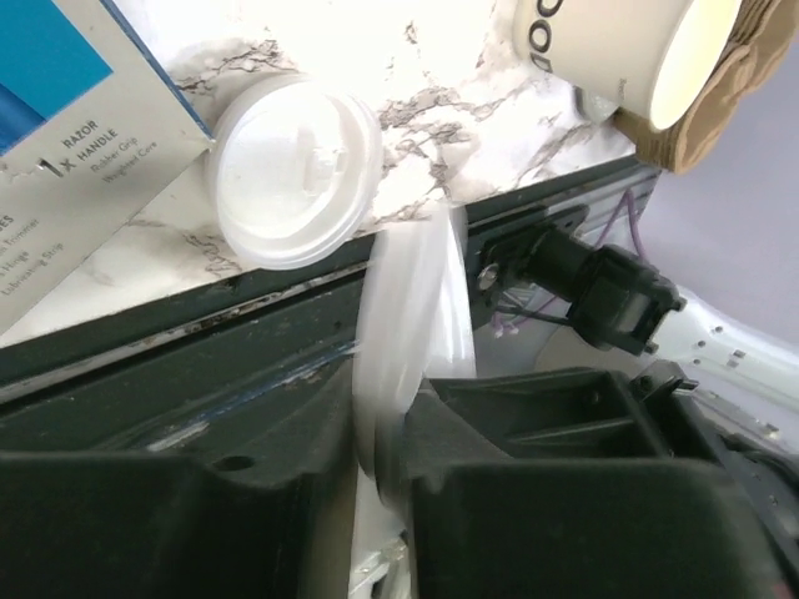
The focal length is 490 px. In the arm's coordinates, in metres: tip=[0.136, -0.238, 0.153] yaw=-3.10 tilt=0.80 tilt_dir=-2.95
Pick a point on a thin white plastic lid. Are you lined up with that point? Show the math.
Thin white plastic lid: at (295, 161)
Where the gripper would land if lowered vertically: (170, 197)
Gap right in the picture ≈ 0.057 m
Gap up in the picture ≈ 0.002 m
Picture right, in the arm's axes = (cos(yaw), sin(yaw)) = (cos(-3.10), sin(-3.10)) = (-0.999, -0.042)
Picture up, in the arm's axes = (-sin(yaw), cos(yaw)) = (0.042, -0.999)
Move = gap right × picture right + gap up × picture up = 0.057 × (-0.999, -0.042) + 0.002 × (0.042, -0.999) = (-0.057, -0.004) m
Goal = tip + move = (0.136, -0.238) + (-0.057, -0.004) = (0.079, -0.242) m
Distance to move = √((-0.057)² + (-0.004)²) = 0.057 m
Lined up (within 0.02 m)? 0.057 ≥ 0.02, so no
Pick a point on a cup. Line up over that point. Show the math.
Cup: at (644, 55)
Where the gripper would land if lowered vertically: (170, 197)
Gap right in the picture ≈ 0.233 m
Gap up in the picture ≈ 0.031 m
Picture right, in the arm's axes = (cos(yaw), sin(yaw)) = (cos(-3.10), sin(-3.10)) = (-0.999, -0.042)
Picture up, in the arm's axes = (-sin(yaw), cos(yaw)) = (0.042, -0.999)
Move = gap right × picture right + gap up × picture up = 0.233 × (-0.999, -0.042) + 0.031 × (0.042, -0.999) = (-0.231, -0.041) m
Goal = tip + move = (0.136, -0.238) + (-0.231, -0.041) = (-0.095, -0.279) m
Distance to move = √((-0.231)² + (-0.041)²) = 0.235 m
Lined up before the move (within 0.02 m)? 0.235 ≥ 0.02, so no
